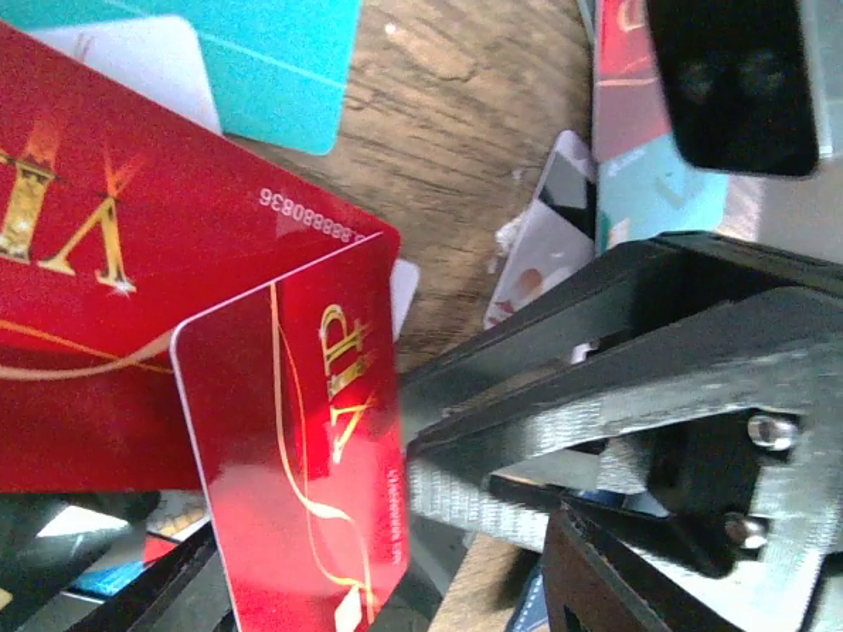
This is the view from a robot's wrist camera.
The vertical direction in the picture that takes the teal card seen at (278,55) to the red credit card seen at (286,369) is down.
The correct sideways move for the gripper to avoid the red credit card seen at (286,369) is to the right.
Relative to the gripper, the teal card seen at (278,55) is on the left.
